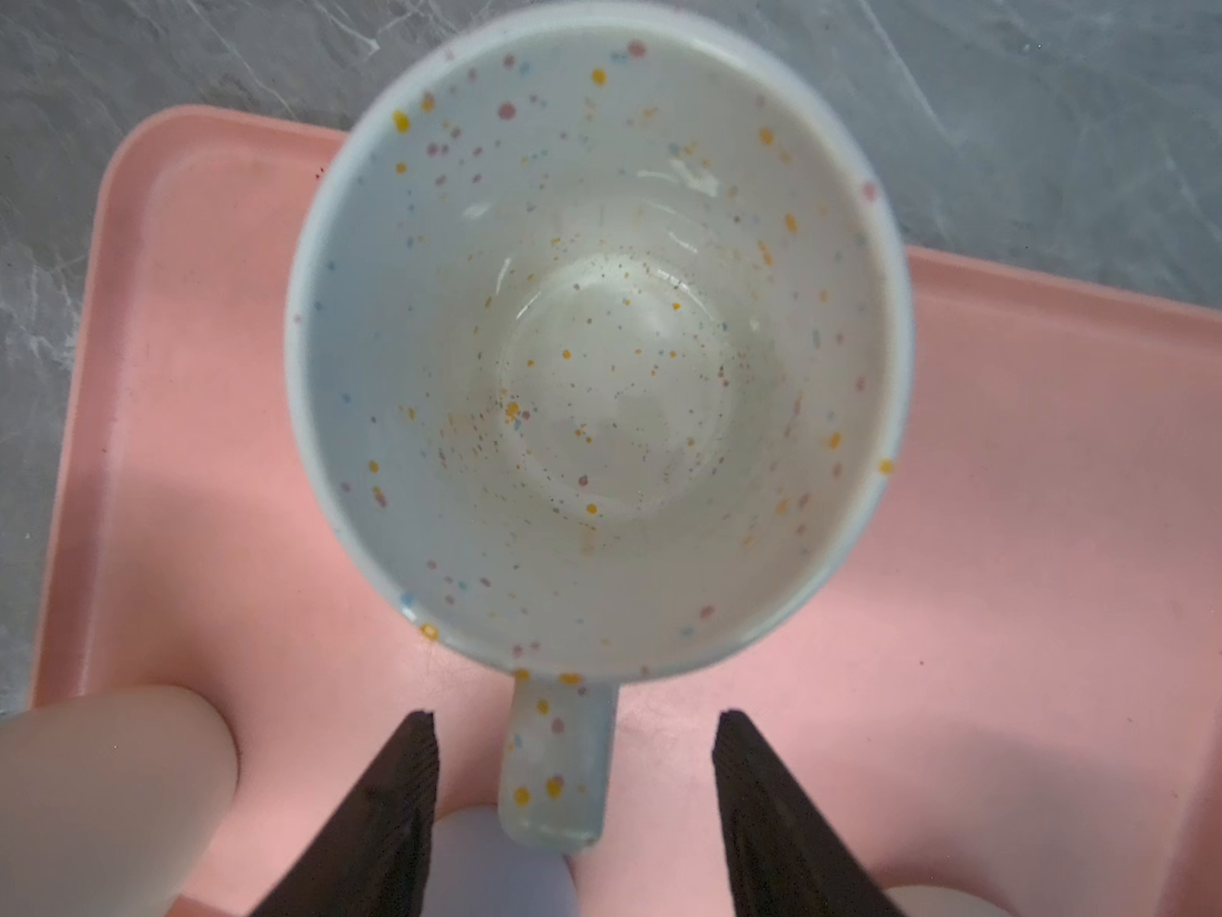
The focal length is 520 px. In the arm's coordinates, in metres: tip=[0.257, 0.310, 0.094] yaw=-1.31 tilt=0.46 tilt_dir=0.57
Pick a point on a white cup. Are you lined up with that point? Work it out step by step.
White cup: at (599, 303)
Where the gripper would land: (578, 737)
Gap right in the image ≈ -0.003 m
Gap up in the image ≈ 0.089 m
Image right, in the arm's axes = (cos(yaw), sin(yaw)) = (cos(-1.31), sin(-1.31)) = (0.258, -0.966)
Image up, in the arm's axes = (-sin(yaw), cos(yaw)) = (0.966, 0.258)
Move = gap right · image right + gap up · image up = -0.003 · (0.258, -0.966) + 0.089 · (0.966, 0.258) = (0.085, 0.026) m
Target = tip + move = (0.257, 0.310) + (0.085, 0.026) = (0.342, 0.336) m
Length of the move = √(0.085² + 0.026²) = 0.089 m
Lined up (within 0.02 m)? 0.089 ≥ 0.02, so no
